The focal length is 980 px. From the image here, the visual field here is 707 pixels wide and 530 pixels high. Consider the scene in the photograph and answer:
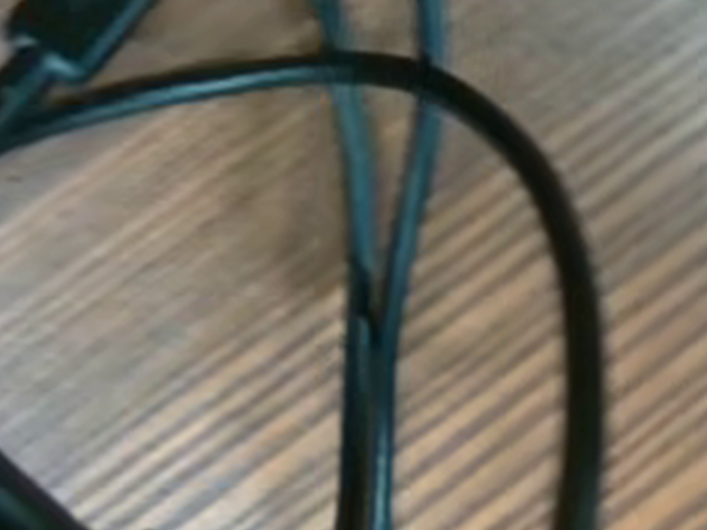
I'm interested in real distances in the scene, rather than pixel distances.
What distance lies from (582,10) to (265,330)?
9.1 cm

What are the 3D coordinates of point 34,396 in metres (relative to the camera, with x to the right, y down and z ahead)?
(-0.059, 0.025, 0.195)

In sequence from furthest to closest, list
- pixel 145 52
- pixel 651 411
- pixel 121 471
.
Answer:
pixel 651 411 > pixel 121 471 > pixel 145 52

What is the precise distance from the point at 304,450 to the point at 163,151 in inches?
2.72

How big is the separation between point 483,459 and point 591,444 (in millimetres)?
26

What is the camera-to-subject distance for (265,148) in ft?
0.62

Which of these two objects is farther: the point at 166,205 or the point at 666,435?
the point at 666,435

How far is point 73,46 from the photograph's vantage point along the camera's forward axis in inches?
6.55

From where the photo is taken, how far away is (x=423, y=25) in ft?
0.61

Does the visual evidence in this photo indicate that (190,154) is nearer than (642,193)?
Yes

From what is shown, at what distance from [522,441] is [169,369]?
0.08 meters

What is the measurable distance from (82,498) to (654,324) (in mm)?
128

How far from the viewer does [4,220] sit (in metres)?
0.18

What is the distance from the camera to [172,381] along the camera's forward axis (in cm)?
20.0

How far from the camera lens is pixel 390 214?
7.80 inches

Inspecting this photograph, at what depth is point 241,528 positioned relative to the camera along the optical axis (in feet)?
0.69

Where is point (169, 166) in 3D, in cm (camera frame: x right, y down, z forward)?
(-3.3, -1.8, 18.7)

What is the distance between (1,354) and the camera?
0.19 meters

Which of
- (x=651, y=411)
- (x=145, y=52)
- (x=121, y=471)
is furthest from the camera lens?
(x=651, y=411)

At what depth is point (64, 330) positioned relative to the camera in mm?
193

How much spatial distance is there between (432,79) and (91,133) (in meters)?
0.06

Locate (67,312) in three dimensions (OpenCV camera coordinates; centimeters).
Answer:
(-5.2, 0.9, 19.2)

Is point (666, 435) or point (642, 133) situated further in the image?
point (666, 435)
